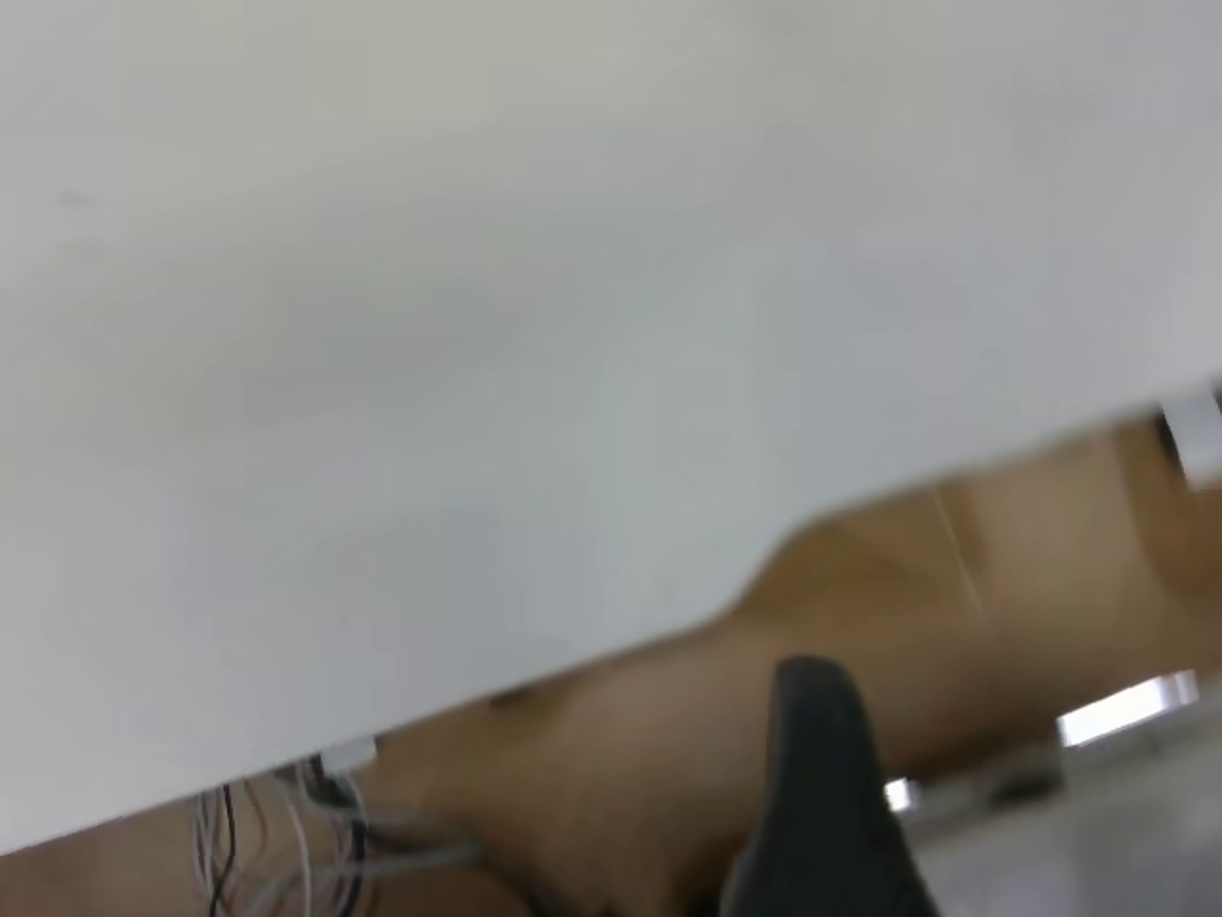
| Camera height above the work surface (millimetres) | 445 |
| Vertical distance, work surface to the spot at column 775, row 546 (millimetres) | 0 |
